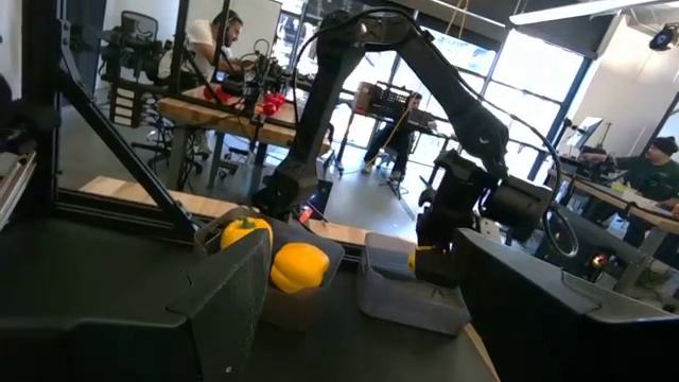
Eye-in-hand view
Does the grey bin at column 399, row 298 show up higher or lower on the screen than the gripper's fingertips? Lower
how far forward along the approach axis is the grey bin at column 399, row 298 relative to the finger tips 0.334 metres
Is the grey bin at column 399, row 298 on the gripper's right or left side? Right
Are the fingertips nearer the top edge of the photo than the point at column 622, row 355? Yes
